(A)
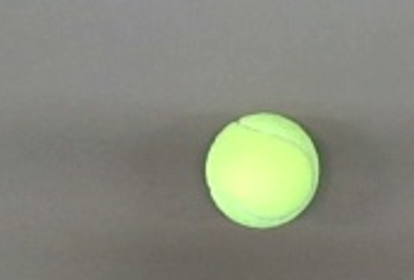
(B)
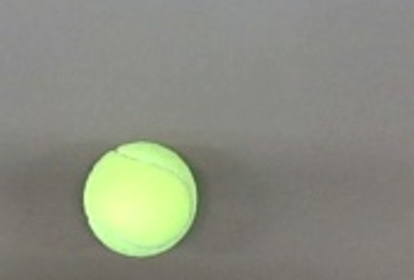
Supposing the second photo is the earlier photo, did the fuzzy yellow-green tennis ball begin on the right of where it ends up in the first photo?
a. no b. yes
a
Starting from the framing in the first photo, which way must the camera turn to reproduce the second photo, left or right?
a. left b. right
b
